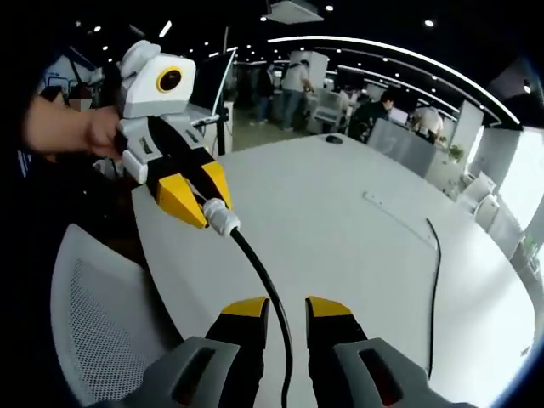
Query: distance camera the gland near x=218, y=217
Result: 123 millimeters
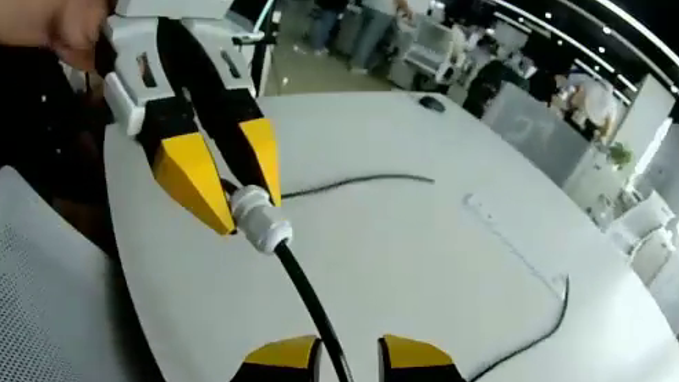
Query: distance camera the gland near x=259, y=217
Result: 122 millimeters
